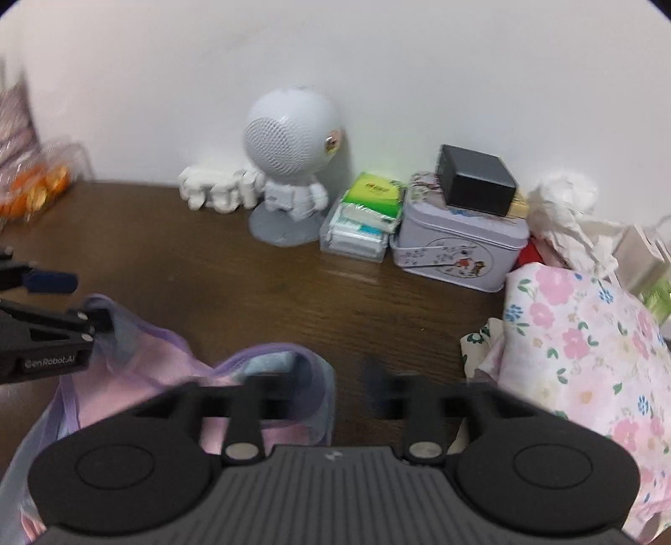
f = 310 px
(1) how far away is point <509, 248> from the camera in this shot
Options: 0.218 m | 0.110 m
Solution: 0.218 m
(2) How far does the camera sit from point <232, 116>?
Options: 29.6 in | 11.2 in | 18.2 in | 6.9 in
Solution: 11.2 in
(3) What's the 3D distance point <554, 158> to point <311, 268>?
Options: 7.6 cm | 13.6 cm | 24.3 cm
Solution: 24.3 cm
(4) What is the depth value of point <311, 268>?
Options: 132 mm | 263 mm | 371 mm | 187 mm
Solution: 263 mm
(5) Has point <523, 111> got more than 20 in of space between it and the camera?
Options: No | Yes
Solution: No
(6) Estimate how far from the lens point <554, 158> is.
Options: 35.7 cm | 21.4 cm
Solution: 21.4 cm
